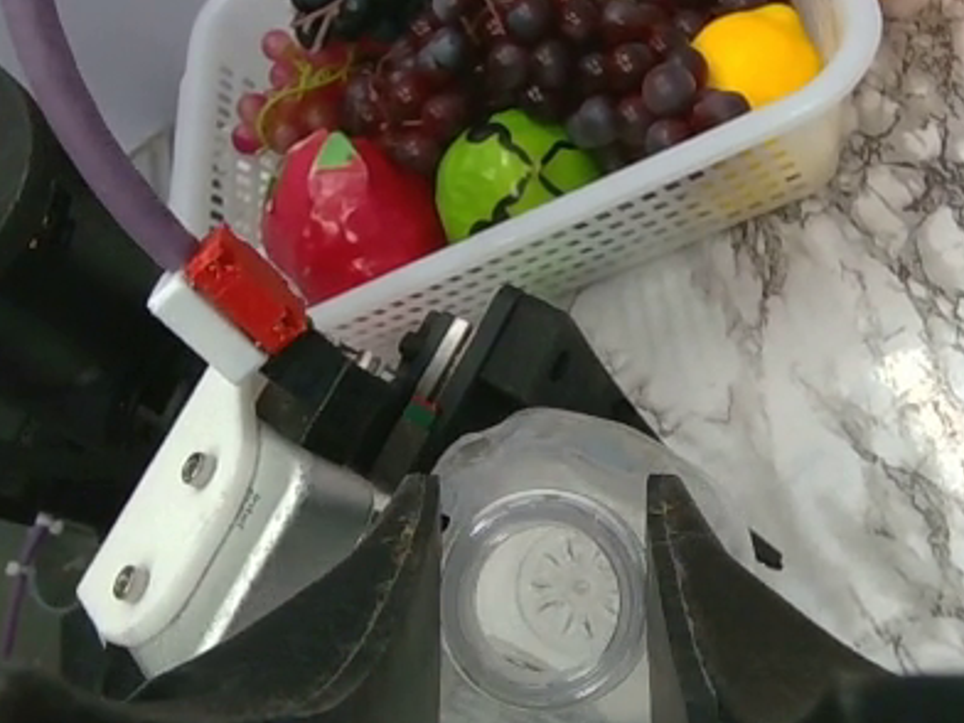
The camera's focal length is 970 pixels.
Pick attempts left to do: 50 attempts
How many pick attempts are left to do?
50 attempts
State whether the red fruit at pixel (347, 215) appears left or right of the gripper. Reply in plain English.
That's left.
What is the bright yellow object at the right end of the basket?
It is a lemon.
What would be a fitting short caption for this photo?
Robot gripper beside a fruit basket
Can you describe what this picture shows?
A robot gripper holds a clear plastic object over a marble-patterned surface, next to a white basket of grapes and other colorful fruit.
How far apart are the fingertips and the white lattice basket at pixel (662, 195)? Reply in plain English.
0.262 m away.
